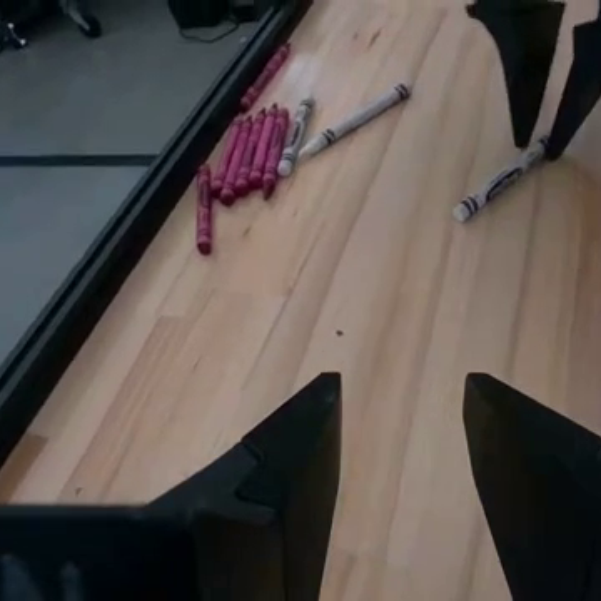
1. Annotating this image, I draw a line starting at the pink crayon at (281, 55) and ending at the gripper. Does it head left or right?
right
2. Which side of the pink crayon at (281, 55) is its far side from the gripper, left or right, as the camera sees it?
left
